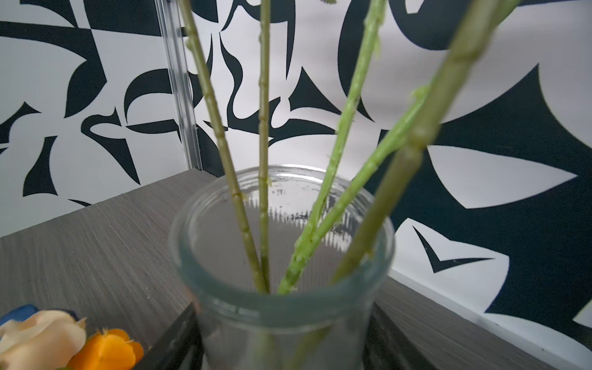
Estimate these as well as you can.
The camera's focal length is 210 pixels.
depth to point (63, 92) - 38.5 centimetres
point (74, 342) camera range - 15.0 centimetres
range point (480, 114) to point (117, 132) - 62.8 centimetres
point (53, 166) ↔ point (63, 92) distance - 13.6 centimetres
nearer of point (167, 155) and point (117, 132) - Point (117, 132)
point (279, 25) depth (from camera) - 32.4 centimetres
